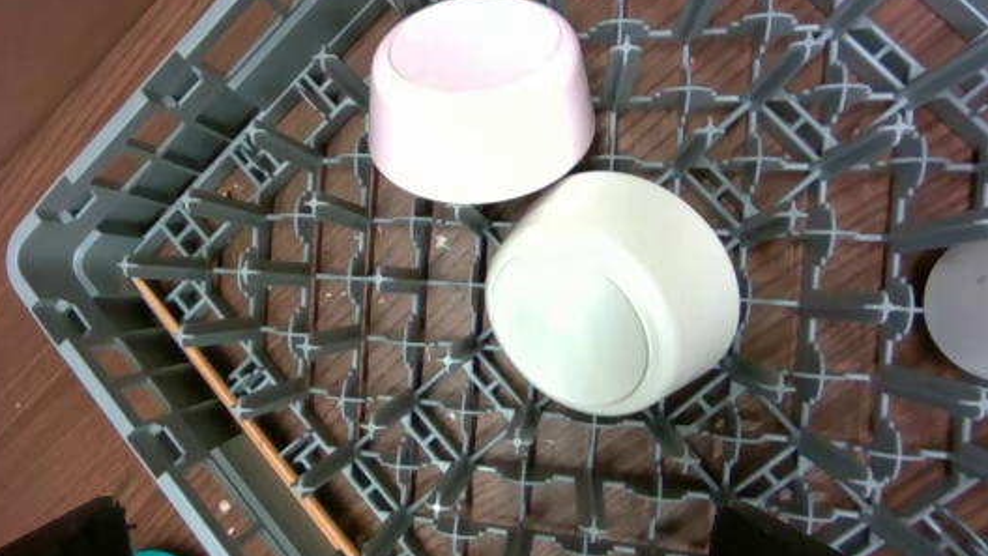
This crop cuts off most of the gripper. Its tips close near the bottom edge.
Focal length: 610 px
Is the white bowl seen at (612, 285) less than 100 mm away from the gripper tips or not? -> no
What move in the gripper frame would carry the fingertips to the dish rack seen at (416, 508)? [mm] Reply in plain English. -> The fingertips will meet the dish rack seen at (416, 508) after a gripper-frame move of 2 mm left, 205 mm down and 229 mm forward.
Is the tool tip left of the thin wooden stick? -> no
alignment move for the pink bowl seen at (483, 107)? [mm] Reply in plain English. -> The horizontal and vertical correction to target the pink bowl seen at (483, 107) is 27 mm right and 42 mm up.
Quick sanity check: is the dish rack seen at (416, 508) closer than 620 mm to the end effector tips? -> yes
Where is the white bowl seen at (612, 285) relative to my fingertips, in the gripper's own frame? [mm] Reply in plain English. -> Using the gripper's own axes, the move from the fingertips to the white bowl seen at (612, 285) is 79 mm right, 23 mm down and 159 mm forward.
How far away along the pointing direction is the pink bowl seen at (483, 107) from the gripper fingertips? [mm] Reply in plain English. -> The fingertips would draw even with the pink bowl seen at (483, 107) after a forward move of 205 mm.
